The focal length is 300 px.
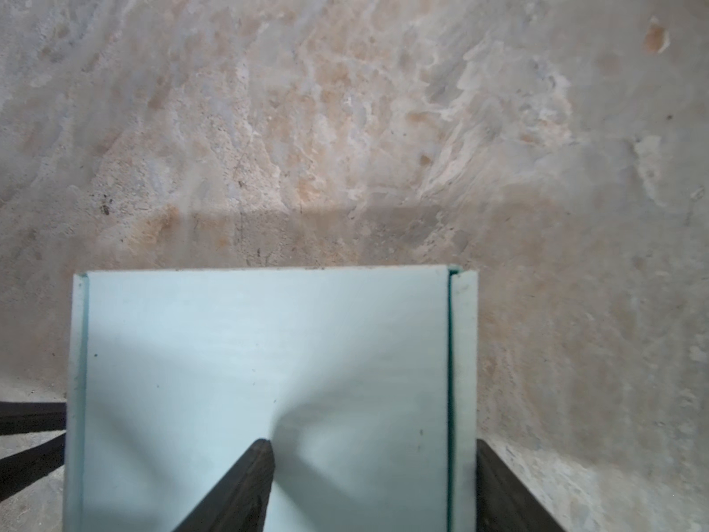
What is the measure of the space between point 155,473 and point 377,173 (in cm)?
14.0

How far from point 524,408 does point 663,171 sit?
9.6 cm

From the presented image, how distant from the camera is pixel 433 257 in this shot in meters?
0.128

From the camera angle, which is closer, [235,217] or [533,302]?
[533,302]

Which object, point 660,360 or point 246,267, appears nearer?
point 660,360

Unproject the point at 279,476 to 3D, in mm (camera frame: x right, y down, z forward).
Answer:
(-24, 64, 93)

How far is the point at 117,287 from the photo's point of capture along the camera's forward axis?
0.119m

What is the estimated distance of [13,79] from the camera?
0.198 metres

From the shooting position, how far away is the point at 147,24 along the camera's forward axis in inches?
6.75

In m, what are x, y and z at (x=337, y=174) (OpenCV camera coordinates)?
(-0.008, -0.039, 0.141)

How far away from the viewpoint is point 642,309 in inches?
4.22

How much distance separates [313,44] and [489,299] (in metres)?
0.134

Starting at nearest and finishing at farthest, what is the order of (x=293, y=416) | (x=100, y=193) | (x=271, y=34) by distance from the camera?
(x=293, y=416), (x=271, y=34), (x=100, y=193)

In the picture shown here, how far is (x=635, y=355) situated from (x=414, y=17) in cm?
15.5

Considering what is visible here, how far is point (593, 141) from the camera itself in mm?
114

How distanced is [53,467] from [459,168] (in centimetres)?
21.4

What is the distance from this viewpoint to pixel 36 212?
7.55 inches

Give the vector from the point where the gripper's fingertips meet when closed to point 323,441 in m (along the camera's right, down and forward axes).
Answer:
(-0.011, -0.005, 0.000)

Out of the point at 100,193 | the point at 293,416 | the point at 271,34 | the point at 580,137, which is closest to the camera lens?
the point at 293,416

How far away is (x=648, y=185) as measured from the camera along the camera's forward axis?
109 millimetres

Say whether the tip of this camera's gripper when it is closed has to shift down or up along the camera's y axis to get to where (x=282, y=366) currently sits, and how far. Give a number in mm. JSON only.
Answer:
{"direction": "up", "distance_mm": 26}

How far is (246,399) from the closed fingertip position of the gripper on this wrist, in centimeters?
4.1

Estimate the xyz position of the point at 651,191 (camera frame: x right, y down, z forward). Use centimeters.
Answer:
(10.9, -2.5, 10.8)

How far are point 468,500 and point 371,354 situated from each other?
4.6cm

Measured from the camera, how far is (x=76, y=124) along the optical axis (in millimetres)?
184

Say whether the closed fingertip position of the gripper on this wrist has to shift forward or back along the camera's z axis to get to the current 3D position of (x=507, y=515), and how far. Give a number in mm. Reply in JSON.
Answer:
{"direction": "back", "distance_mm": 29}

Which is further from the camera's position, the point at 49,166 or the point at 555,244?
the point at 49,166
